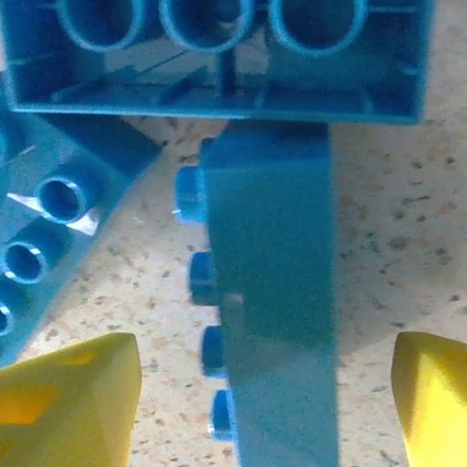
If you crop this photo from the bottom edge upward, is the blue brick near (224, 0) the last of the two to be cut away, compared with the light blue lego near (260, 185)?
yes
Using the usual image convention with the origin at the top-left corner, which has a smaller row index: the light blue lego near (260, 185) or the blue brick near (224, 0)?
the blue brick
